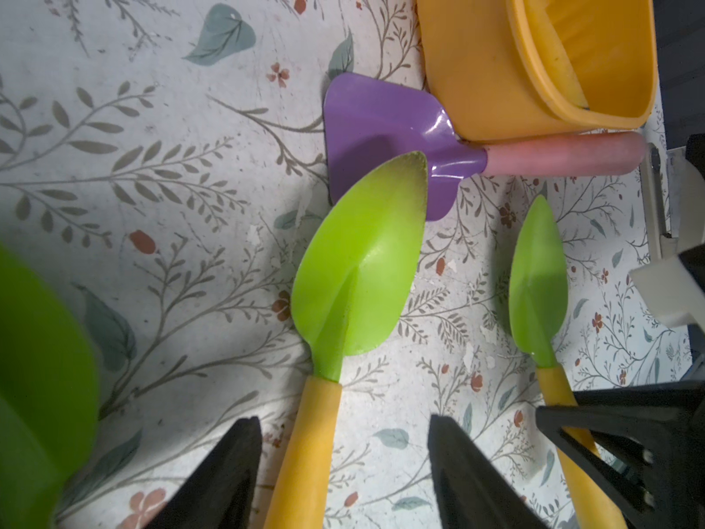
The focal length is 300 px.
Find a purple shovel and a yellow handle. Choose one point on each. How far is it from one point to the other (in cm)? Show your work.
Purple shovel: at (383, 120), depth ~ 16.4 cm
Yellow handle: at (298, 502), depth ~ 11.6 cm
Difference in the image plane ~ 16.7 cm
Depth difference = 16.4 - 11.6 = 4.8 cm
Straight-line distance = sqrt(difference in the image plane**2 + depth difference**2) = sqrt(16.7**2 + 4.8**2) = 17.4 cm
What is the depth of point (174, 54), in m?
0.118
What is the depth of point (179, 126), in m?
0.118
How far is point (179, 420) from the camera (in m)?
0.115
